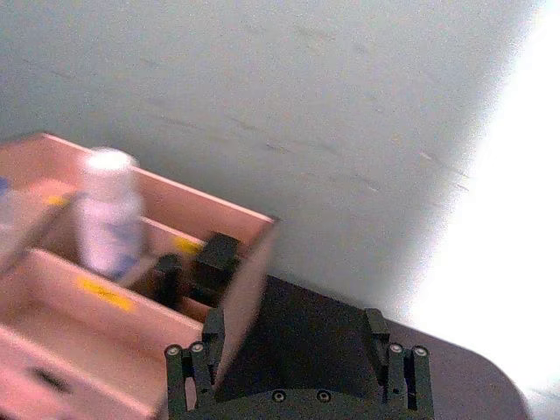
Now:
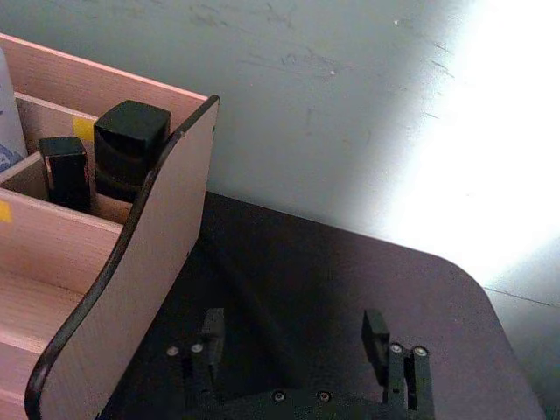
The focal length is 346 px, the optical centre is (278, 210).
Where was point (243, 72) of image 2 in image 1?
[300, 186]
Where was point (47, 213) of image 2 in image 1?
[157, 311]
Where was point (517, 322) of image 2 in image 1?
out of view
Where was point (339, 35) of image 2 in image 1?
[377, 163]
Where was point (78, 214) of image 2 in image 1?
[176, 314]
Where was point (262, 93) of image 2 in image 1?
[314, 202]
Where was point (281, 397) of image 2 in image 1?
on the gripper
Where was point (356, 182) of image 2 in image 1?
[396, 277]
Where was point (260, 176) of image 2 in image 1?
[311, 265]
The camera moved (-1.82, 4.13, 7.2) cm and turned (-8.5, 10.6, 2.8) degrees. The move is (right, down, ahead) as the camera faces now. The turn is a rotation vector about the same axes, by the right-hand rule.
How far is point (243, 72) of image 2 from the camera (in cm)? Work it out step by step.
Match in image 1: (300, 186)
Lens distortion: small
Without the rotation = (300, 186) rotated by (8.5, -10.6, -2.8) degrees = (233, 134)
Disparity in y = 134 − 72 = 62 px
Pixels from centre = 134 − 210 = -76 px
Depth = (focal length × move down − pixels from centre × move ahead) / disparity = (346 × 4.13 − (-76) × 7.2) / 62 = (1428.98 − (-547.2)) / 62 = 1976.18 / 62 = 31.9 cm
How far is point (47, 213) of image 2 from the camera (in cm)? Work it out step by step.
Match in image 1: (157, 311)
Lens distortion: small
Without the rotation = (157, 311) rotated by (8.5, -10.6, -2.8) degrees = (89, 271)
Disparity in y = 271 − 213 = 58 px
Pixels from centre = 271 − 210 = 61 px
Depth = (focal length × move down − pixels from centre × move ahead) / disparity = (346 × 4.13 − 61 × 7.2) / 58 = (1428.98 − 439.2) / 58 = 989.78 / 58 = 17.1 cm
